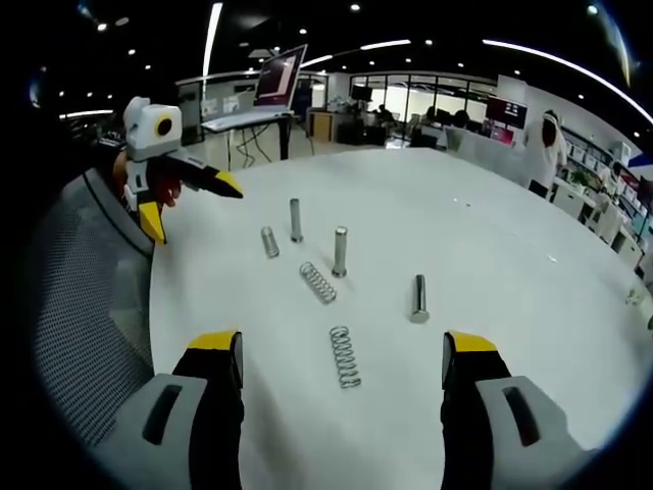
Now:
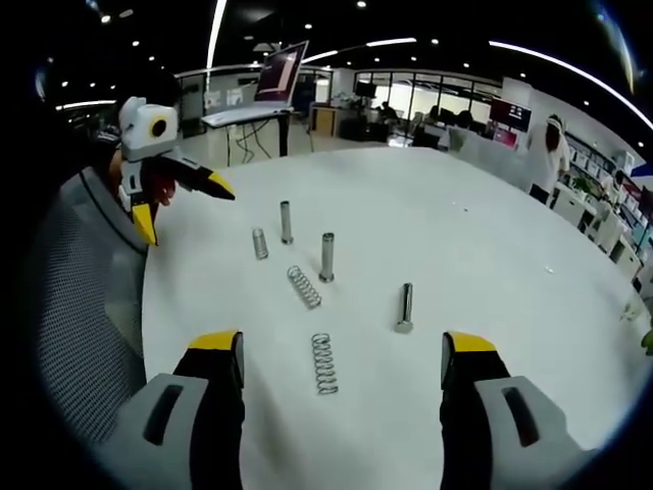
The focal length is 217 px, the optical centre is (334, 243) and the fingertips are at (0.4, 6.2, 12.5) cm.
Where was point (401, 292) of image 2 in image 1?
[414, 283]
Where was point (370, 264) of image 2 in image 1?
[381, 259]
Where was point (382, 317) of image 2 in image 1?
[397, 308]
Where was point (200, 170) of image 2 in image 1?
[206, 170]
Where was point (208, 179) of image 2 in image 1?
[215, 177]
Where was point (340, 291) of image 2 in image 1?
[353, 286]
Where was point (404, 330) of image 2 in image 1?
[420, 319]
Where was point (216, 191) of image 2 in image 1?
[224, 190]
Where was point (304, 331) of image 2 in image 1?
[319, 326]
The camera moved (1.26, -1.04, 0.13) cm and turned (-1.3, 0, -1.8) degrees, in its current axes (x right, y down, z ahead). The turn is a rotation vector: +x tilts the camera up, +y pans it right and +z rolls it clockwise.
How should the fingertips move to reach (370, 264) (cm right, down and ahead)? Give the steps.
Same point in image 1: (381, 259)
Lens distortion: small
With the camera's turn undone = (381, 259) rotated by (1.3, 0, 1.8) degrees = (380, 256)
Shift in x = 380 - 370 = 10 px
Pixels from centre = 380 - 334 = 46 px
Depth = (focal length * move right - pixels from centre * move ahead) / shift = (217 * 1.26 - 46 * 0.13) / 10 = (273.42 - 5.98) / 10 = 267.44 / 10 = 26.7 cm
Right of the camera = (x - centre x) * depth / focal length = (370 - 334) * 26.7 / 217 = 4.4 cm
Down from the camera = (y - centre y) * depth / focal length = (264 - 243) * 26.7 / 217 = 2.6 cm
Offset = (right, down, depth) - fingertips = (4.4, 2.6, 26.7) - (0.4, 6.2, 12.5) = (4.0, -3.6, 14.2) cm
Would the fingertips close on that exact spot? no
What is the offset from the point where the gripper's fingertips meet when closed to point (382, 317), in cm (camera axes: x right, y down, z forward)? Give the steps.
Same point in image 1: (397, 308)
Lens distortion: small
With the camera's turn undone = (397, 308) rotated by (1.3, 0, 1.8) degrees = (395, 305)
Shift in x = 395 - 382 = 13 px
Pixels from centre = 395 - 334 = 61 px
Depth = (focal length * move right - pixels from centre * move ahead) / shift = (217 * 1.26 - 61 * 0.13) / 13 = (273.42 - 7.93) / 13 = 265.49 / 13 = 20.4 cm
Right of the camera: about 4.7 cm
Down from the camera: about 7.5 cm
Offset = (right, down, depth) - fingertips = (4.7, 7.5, 20.4) - (0.4, 6.2, 12.5) = (4.3, 1.3, 7.9) cm
Would the fingertips close on that exact spot? no
